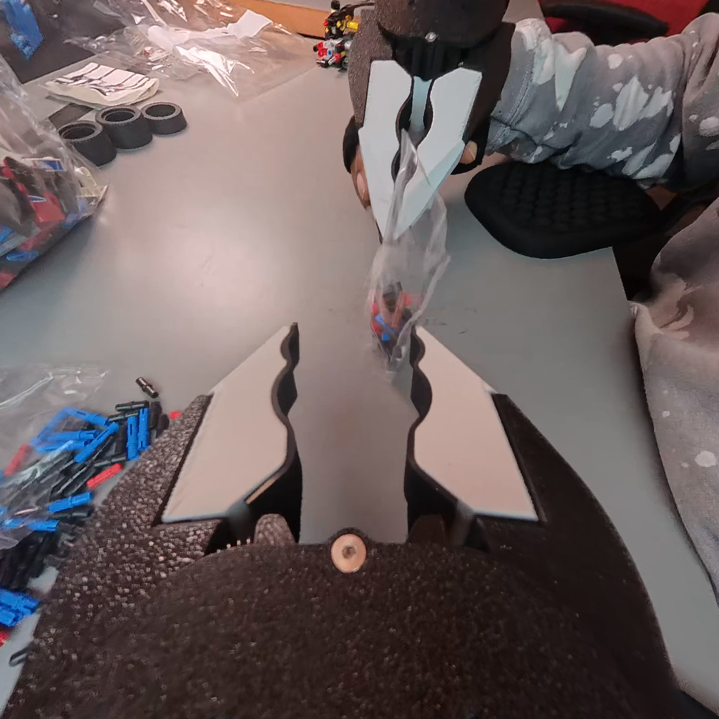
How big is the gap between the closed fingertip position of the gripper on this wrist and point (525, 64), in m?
0.250

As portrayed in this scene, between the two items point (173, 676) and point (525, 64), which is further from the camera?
point (525, 64)

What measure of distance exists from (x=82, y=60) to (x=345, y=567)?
0.677 metres

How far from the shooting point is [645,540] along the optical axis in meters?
0.162

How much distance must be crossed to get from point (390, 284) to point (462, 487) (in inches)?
4.08

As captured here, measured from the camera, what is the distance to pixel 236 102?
0.383 m

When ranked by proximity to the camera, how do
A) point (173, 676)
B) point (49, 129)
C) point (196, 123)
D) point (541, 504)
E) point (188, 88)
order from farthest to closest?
1. point (188, 88)
2. point (196, 123)
3. point (49, 129)
4. point (541, 504)
5. point (173, 676)

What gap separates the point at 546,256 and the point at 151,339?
0.322 meters

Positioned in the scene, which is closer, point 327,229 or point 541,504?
point 541,504

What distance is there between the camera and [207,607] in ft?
0.148

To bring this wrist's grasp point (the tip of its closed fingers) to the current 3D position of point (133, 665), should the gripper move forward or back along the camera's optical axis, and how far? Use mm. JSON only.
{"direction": "back", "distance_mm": 113}

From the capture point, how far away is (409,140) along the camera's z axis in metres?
0.158

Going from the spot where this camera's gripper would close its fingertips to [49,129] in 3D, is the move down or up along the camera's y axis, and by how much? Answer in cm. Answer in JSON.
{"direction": "up", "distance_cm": 15.5}

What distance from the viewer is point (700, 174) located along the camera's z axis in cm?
26.8

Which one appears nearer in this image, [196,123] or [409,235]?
[409,235]

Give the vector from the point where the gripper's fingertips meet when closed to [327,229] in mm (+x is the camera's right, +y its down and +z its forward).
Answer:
(-29, -103, 121)

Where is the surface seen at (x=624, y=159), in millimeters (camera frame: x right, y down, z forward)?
(244, -185, 278)

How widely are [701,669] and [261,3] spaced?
85.6cm

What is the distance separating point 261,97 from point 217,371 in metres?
0.404

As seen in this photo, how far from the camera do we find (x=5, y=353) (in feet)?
0.633

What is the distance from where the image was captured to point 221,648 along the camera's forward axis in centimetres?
4.1

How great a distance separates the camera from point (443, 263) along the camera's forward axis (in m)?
0.137

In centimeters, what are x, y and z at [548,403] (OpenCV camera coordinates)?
(12.5, 2.9, 20.0)

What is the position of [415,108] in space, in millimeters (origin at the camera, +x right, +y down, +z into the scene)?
(37, -164, 196)

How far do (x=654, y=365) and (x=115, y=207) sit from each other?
0.436 meters

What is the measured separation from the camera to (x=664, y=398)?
0.584 feet

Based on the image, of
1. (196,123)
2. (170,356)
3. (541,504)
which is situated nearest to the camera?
(541,504)
